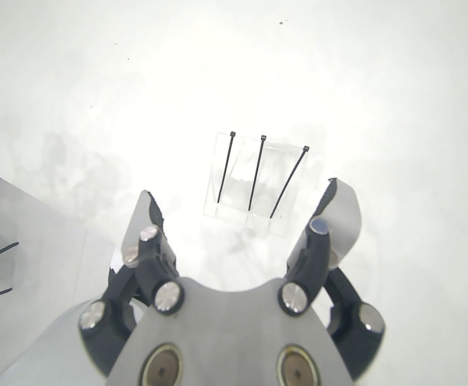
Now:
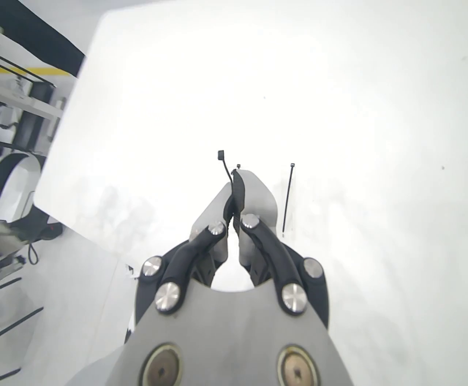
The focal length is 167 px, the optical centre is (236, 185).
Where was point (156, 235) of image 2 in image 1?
[125, 203]
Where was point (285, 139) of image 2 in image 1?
[298, 100]
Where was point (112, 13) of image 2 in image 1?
out of view
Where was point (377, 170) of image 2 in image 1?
[401, 160]
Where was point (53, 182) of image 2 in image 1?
out of view
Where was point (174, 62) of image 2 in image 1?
out of view
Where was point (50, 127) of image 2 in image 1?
out of view
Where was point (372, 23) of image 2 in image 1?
out of view
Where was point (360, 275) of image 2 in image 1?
[345, 265]
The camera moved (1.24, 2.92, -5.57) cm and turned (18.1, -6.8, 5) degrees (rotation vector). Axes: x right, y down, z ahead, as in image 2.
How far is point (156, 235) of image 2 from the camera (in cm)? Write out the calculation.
Match in image 1: (125, 203)
Lens distortion: small
With the camera's turn undone = (125, 203) rotated by (-18.1, 6.8, -5) degrees = (147, 266)
Parallax in y = 266 - 235 = 31 px
Pixels from centre = 266 - 185 = 81 px
Depth = (focal length * move down - pixels from centre * move ahead) / parallax = (167 * 2.92 - 81 * (-5.57)) / 31 = (487.64 - (-451.17)) / 31 = 938.81 / 31 = 30.3 cm
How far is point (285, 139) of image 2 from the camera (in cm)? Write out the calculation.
Match in image 1: (298, 100)
Lens distortion: small
With the camera's turn undone = (298, 100) rotated by (-18.1, 6.8, -5) degrees = (309, 151)
Parallax in x = 309 - 285 = 24 px
Pixels from centre = 309 - 236 = 73 px
Depth = (focal length * move right - pixels from centre * move ahead) / parallax = (167 * 1.24 - 73 * (-5.57)) / 24 = (207.08 - (-406.61)) / 24 = 613.69 / 24 = 25.6 cm
